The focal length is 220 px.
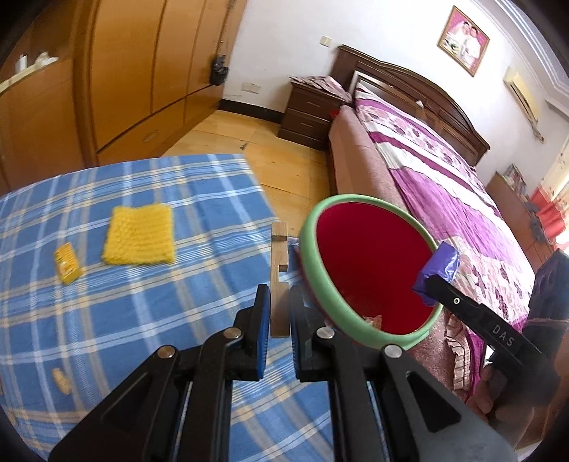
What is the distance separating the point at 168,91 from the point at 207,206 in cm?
107.6

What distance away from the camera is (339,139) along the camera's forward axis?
132.8 cm

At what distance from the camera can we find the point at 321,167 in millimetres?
1602

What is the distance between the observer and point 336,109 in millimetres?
1499

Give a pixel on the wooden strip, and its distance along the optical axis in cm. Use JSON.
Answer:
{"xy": [277, 267], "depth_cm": 13.1}

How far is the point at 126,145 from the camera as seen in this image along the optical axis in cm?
74.8

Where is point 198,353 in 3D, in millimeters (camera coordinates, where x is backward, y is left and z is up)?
(-68, 31, -44)

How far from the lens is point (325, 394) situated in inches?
6.51

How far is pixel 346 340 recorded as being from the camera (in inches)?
2.71

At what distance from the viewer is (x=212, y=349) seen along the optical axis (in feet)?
0.21

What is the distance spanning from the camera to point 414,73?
1.31m

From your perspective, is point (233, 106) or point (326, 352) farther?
point (233, 106)

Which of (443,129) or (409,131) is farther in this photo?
(443,129)

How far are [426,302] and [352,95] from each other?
1892 mm

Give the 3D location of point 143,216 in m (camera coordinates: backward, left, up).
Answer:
(-0.218, 0.162, 0.022)

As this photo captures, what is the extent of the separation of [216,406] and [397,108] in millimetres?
2132

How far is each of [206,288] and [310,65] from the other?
205.4 cm

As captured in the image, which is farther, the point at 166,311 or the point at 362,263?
the point at 362,263
